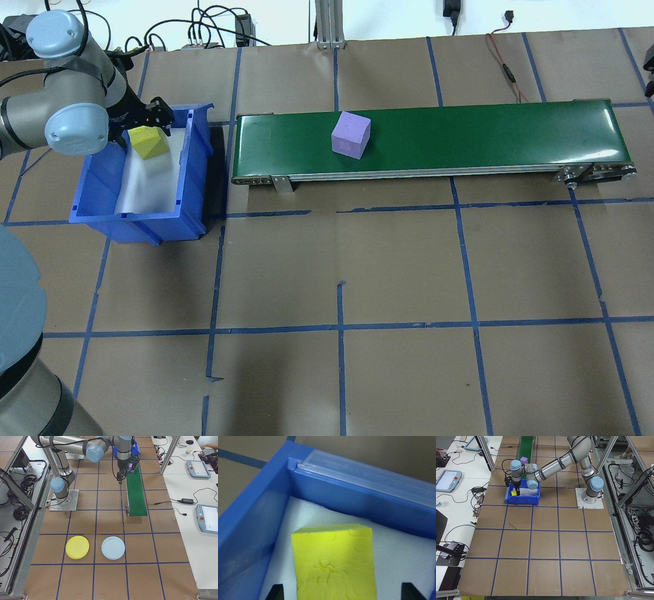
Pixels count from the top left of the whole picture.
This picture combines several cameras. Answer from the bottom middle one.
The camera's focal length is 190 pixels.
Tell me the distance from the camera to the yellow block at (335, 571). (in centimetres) Around 13 cm.
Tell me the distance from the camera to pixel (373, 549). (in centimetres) Around 19 cm.
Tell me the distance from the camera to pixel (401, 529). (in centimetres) Around 19 cm.
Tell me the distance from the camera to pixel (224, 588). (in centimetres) Around 12 cm.
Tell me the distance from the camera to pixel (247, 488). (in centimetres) Around 12 cm.
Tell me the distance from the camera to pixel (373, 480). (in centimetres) Around 16 cm.
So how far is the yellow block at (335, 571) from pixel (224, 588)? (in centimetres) 7 cm
